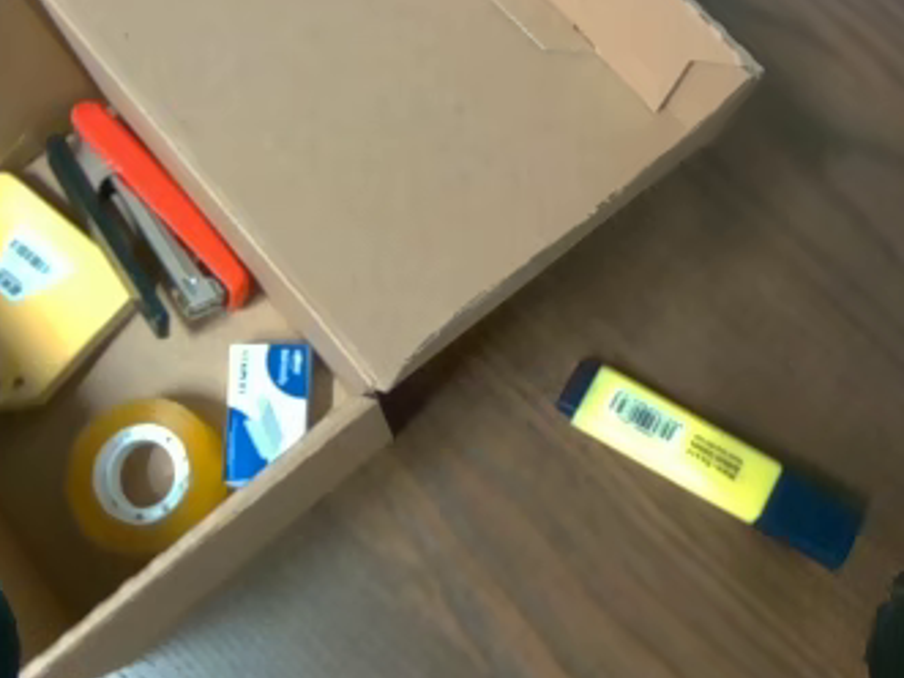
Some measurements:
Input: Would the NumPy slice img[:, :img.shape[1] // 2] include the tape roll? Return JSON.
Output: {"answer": "yes"}
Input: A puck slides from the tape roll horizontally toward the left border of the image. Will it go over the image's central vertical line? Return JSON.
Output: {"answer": "no"}
